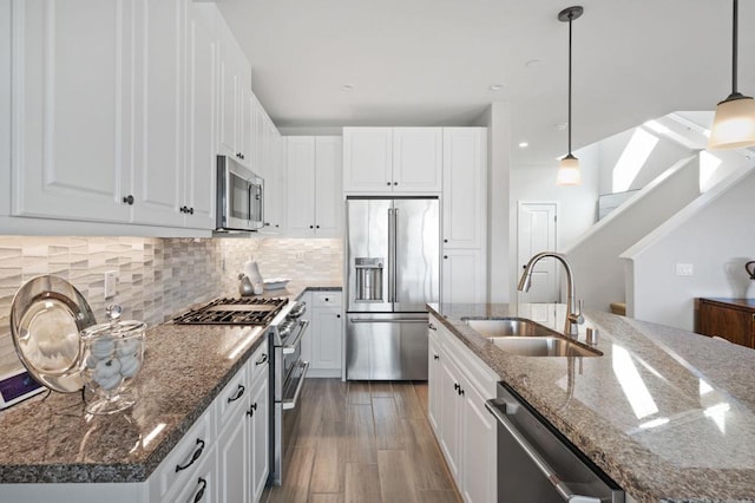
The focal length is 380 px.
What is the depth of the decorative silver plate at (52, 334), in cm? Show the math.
Opposite edges: (52, 274), (52, 390)
Physical size ≈ 34.8 cm
Size in the image = 390 - 274 = 116 px
Distance = focal length · physical size / size in the image = 380 · 34.8 / 116 = 114.0 cm
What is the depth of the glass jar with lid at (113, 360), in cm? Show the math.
Opposite edges: (115, 305), (112, 414)
Physical size ≈ 29.1 cm
Size in the image = √((115 - 112)² + (414 - 305)²) = 109 px
Distance = focal length · physical size / size in the image = 380 · 29.1 / 109 = 101.4 cm
